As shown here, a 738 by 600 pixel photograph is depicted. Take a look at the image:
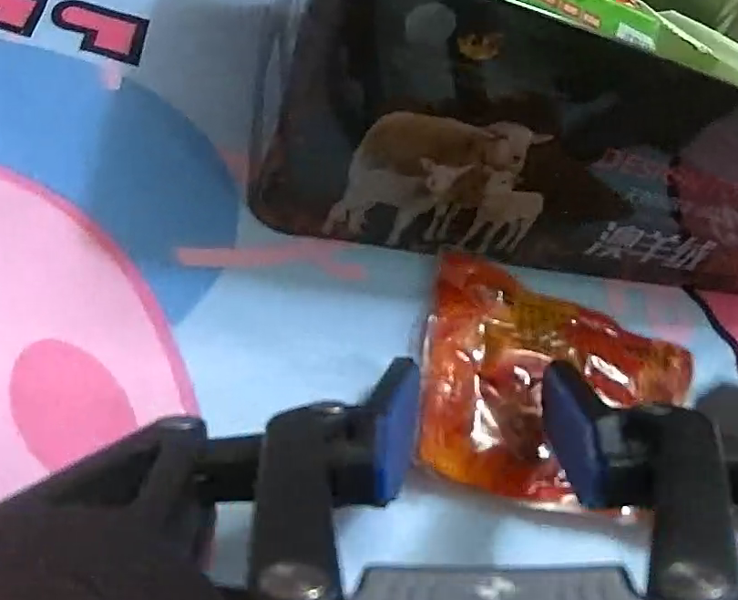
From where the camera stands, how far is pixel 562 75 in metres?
0.149

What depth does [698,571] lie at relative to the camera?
0.200 feet

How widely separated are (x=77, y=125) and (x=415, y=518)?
140mm

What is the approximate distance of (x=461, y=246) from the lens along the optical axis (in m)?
0.198

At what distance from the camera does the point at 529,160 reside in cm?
17.2

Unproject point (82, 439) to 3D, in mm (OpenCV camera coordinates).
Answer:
(-62, 31, 136)

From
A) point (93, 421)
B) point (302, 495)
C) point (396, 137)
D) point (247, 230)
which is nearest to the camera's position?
point (302, 495)

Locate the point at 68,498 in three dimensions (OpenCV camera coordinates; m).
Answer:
(-0.040, 0.027, 0.081)

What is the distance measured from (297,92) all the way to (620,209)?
0.333 feet

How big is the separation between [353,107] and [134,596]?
12.0 cm

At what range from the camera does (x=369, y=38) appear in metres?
0.139

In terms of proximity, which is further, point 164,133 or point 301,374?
point 164,133

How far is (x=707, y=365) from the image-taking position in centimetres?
20.9

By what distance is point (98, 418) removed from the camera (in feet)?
0.458

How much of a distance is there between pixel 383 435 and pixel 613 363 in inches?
3.95

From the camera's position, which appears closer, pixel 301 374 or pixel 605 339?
pixel 301 374

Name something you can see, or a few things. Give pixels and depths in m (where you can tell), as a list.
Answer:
- orange-red snack pouch (533, 378)
- dark open box (551, 141): 0.167 m
- cartoon-printed mat (23, 160): 0.168 m

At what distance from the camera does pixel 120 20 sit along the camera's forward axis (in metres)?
0.214
